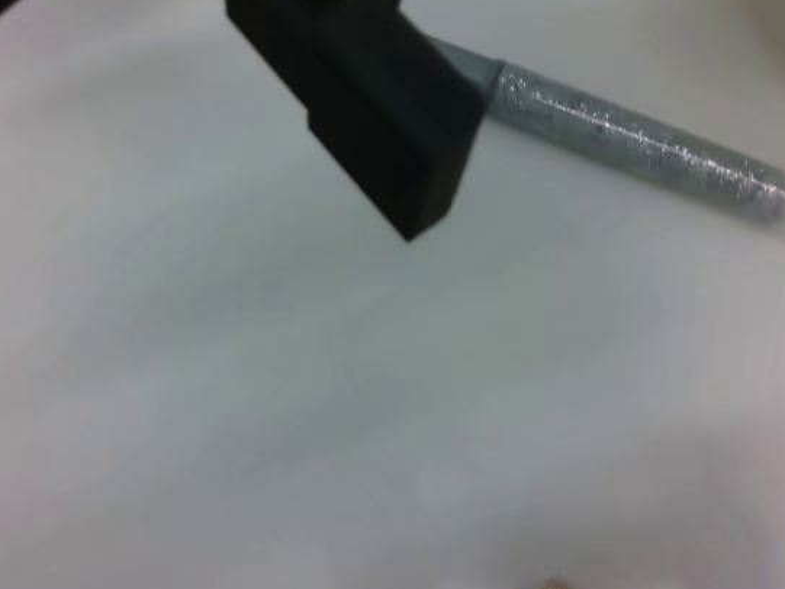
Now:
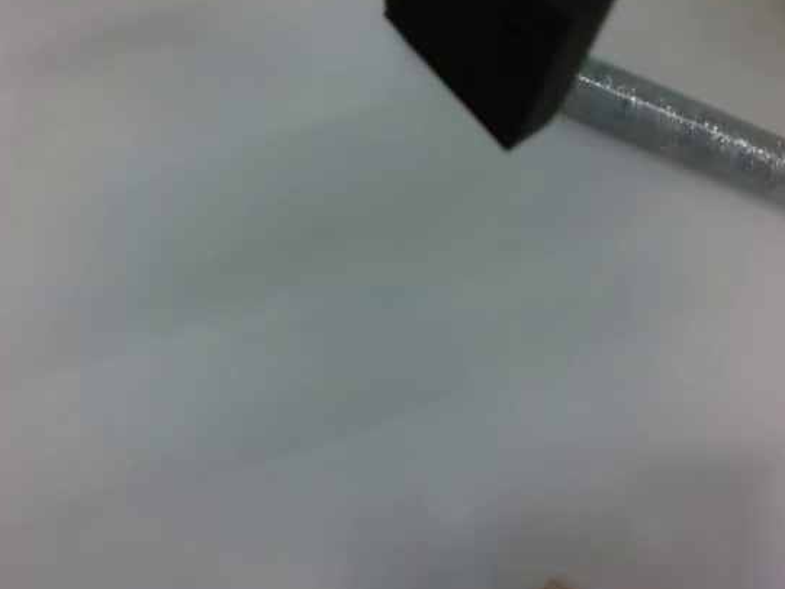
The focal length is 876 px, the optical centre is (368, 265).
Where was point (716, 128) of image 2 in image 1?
[685, 150]
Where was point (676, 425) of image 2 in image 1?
[655, 432]
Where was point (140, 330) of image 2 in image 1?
[149, 355]
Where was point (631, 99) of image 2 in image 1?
[605, 125]
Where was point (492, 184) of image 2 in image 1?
[477, 208]
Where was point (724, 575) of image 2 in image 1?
[703, 573]
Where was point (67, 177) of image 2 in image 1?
[78, 212]
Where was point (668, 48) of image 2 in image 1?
[641, 73]
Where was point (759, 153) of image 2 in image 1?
[727, 172]
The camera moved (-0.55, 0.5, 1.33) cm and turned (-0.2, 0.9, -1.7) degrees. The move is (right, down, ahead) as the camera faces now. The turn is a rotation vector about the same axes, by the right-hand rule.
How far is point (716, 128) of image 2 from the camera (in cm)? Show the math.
Same point in image 1: (685, 150)
Lens distortion: small
Without the rotation = (685, 150) rotated by (0.2, -0.9, 1.7) degrees = (673, 157)
Parallax in x = 673 − 716 = -43 px
Pixels from centre = 673 − 368 = 305 px
Depth = (focal length × move right − pixels from centre × move ahead) ÷ parallax = (876 × (-0.55) − 305 × 1.33) ÷ (-43) = (-481.8 − 405.65) ÷ (-43) = -887.45 ÷ (-43) = 20.6 cm
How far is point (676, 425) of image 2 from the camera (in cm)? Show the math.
Same point in image 1: (655, 432)
Lens distortion: small
Without the rotation = (655, 432) rotated by (0.2, -0.9, 1.7) degrees = (635, 436)
Parallax in x = 635 − 676 = -41 px
Pixels from centre = 635 − 368 = 267 px
Depth = (focal length × move right − pixels from centre × move ahead) ÷ parallax = (876 × (-0.55) − 267 × 1.33) ÷ (-41) = (-481.8 − 355.11) ÷ (-41) = -836.91 ÷ (-41) = 20.4 cm
